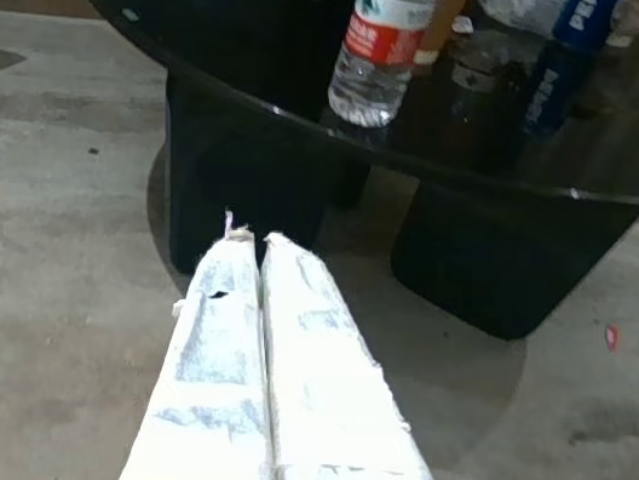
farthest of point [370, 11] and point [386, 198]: Point [386, 198].
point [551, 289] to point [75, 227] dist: 70.7 cm.
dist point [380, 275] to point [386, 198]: 22.5 cm.
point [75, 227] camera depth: 119.8 cm.
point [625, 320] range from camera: 139.5 cm.
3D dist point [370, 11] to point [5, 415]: 60.4 cm.
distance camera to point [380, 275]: 130.5 cm.
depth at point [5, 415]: 88.2 cm.
